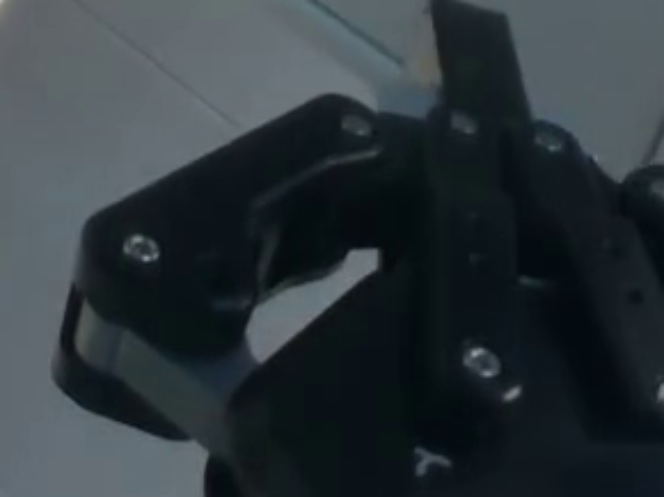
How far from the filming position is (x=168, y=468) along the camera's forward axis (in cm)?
122.6

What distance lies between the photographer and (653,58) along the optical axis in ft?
1.178

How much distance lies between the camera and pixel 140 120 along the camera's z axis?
4.247 feet

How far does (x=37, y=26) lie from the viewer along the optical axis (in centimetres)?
134.2

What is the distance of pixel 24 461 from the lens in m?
1.257

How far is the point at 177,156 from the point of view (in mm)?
1278

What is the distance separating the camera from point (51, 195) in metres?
1.302

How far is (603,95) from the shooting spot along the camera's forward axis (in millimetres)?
380

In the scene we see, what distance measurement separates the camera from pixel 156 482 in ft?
4.015
